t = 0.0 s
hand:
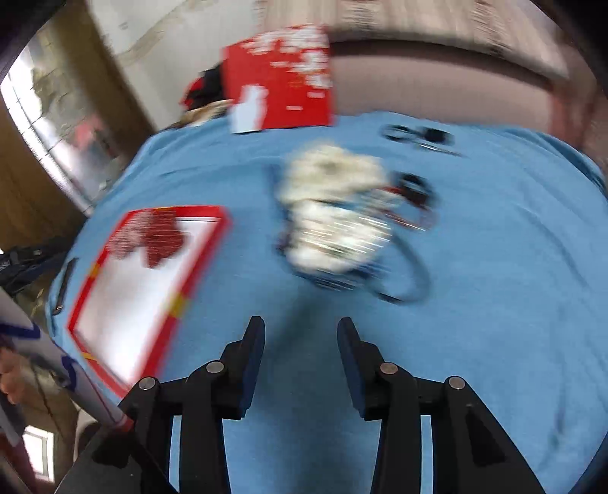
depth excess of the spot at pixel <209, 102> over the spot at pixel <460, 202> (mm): 373
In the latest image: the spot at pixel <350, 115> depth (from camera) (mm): 448
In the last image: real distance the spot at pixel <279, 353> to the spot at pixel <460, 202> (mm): 257
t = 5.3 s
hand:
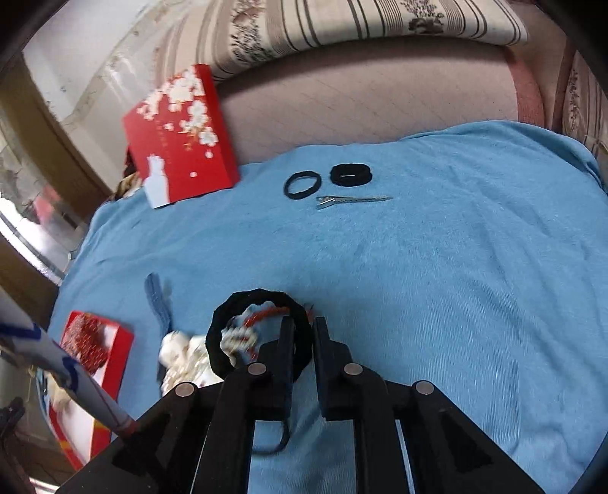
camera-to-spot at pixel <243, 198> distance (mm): 331
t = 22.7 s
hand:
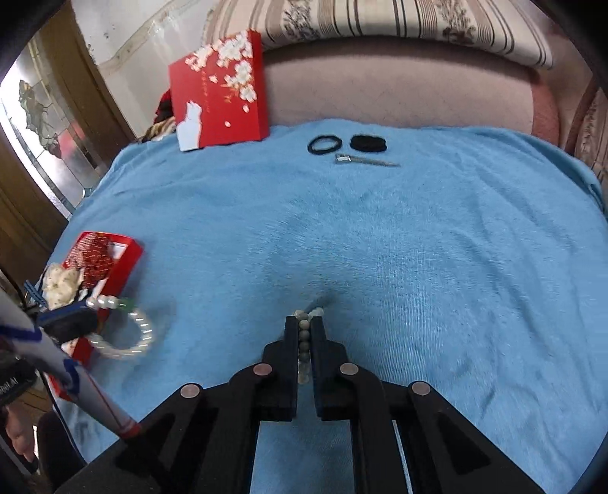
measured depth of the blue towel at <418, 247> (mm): 185
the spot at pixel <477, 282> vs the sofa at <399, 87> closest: spot at pixel <477, 282>
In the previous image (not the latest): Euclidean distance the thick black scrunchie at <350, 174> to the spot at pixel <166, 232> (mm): 312
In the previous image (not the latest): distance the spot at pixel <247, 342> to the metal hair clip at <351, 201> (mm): 180
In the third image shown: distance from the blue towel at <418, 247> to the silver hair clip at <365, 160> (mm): 144
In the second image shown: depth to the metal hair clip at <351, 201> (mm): 247
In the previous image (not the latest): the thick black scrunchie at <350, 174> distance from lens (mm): 262
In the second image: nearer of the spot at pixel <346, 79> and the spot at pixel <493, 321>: spot at pixel <493, 321>
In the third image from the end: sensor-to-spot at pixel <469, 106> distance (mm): 309
